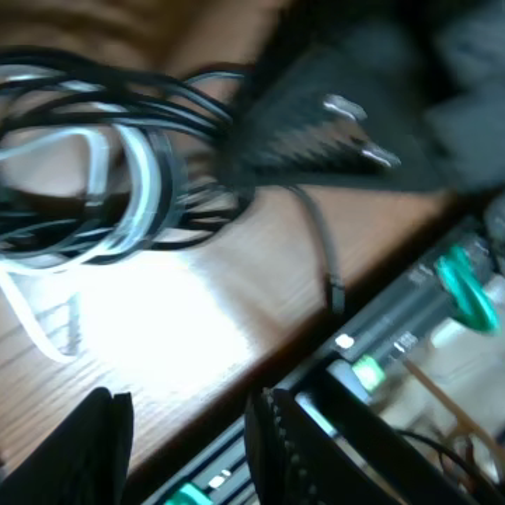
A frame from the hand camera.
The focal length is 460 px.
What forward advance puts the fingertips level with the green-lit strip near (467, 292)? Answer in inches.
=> About 7.6 in
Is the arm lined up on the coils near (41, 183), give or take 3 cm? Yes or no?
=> No
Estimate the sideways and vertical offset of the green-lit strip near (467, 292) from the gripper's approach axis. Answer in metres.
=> 0.187 m right, 0.086 m down
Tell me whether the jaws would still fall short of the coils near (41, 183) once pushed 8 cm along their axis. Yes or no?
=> Yes
